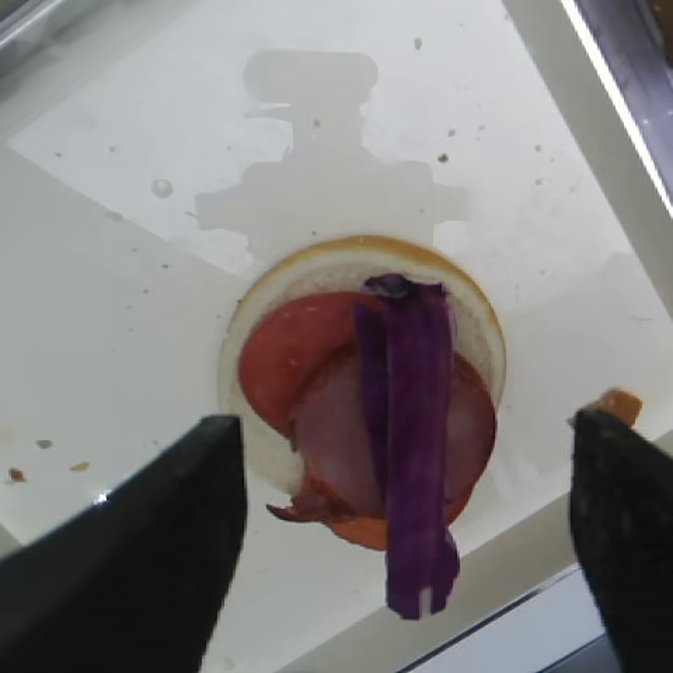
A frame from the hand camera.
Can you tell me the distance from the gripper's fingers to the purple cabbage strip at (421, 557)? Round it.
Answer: 7 cm
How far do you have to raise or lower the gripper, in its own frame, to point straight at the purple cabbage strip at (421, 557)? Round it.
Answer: down: 6 cm
